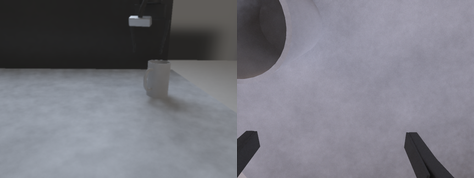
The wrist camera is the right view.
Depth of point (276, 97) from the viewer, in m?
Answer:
Around 0.220m.
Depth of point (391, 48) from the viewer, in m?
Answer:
Around 0.203m.
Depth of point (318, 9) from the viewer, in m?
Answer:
Around 0.187m.
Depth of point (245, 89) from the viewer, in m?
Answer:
Around 0.216m.
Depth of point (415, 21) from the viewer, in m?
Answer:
Around 0.193m.
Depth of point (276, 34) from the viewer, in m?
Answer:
Around 0.191m.
